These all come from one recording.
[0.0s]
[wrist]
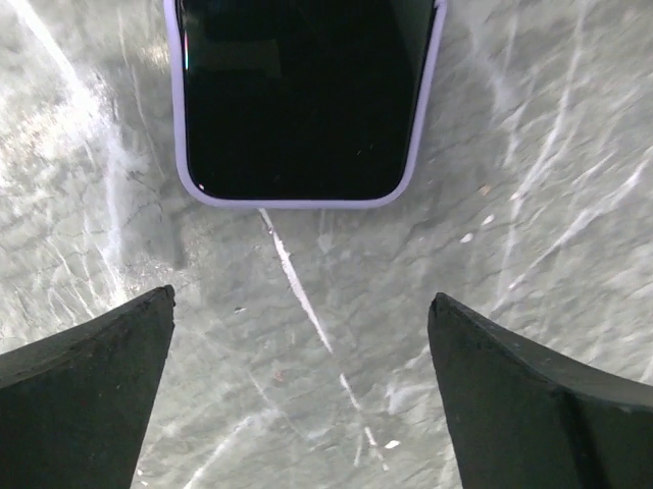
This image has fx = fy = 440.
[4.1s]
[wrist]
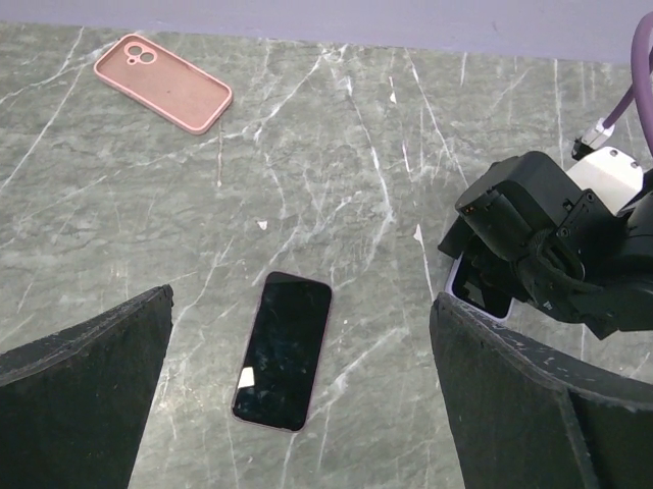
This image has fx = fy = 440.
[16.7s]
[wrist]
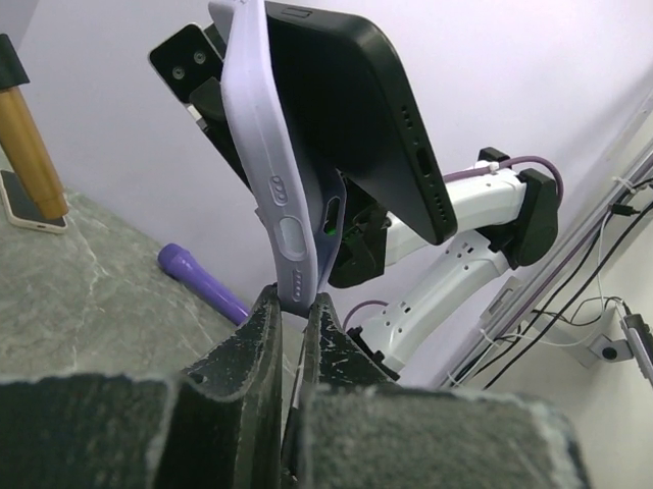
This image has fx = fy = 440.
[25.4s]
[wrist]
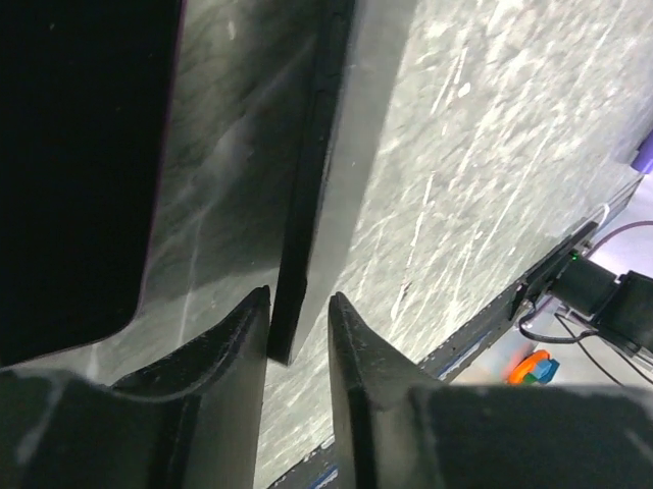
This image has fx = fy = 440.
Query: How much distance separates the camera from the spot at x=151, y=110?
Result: The spot at x=151, y=110 sits about 9.6 cm away.
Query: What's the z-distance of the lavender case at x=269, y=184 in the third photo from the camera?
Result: 11.0 cm, roughly.
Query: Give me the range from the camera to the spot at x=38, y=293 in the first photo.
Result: The camera is 15.5 cm from the spot at x=38, y=293 in the first photo.
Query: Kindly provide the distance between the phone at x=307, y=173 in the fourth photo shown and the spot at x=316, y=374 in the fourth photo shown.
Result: 15.3 cm or so.
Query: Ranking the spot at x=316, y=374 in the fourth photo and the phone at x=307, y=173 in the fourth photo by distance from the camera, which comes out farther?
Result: The spot at x=316, y=374 in the fourth photo, by depth.
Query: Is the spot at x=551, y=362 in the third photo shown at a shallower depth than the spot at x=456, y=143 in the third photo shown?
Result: nope
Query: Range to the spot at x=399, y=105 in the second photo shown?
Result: I'd estimate 57.6 cm.
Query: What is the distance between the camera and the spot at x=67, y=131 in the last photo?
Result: The depth is 8.6 cm.
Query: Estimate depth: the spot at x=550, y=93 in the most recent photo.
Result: 26.8 cm or so.
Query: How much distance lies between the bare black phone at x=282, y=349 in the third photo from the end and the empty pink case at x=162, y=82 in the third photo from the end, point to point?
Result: Somewhere around 34.5 cm.
